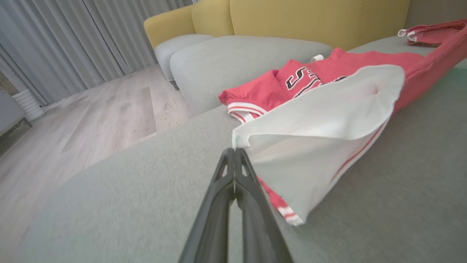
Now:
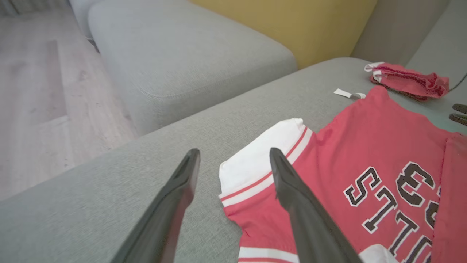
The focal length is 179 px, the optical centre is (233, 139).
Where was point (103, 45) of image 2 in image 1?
[180, 76]
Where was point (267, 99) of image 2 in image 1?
hidden
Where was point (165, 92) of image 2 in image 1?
[222, 89]
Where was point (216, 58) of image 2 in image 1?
[260, 61]
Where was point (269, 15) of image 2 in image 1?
[306, 23]
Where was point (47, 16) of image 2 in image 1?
[142, 73]
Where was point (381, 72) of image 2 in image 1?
[414, 32]
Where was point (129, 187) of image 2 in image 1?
[197, 126]
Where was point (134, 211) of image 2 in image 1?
[200, 135]
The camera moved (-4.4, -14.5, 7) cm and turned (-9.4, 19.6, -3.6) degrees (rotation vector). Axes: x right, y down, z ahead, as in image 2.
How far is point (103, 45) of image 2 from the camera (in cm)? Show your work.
Match in image 1: (180, 76)
Lens distortion: too large to triangulate
Depth ≈ 68.6 cm
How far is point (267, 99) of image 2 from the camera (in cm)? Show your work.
Match in image 1: hidden, so can't triangulate
Depth ≈ 36.3 cm
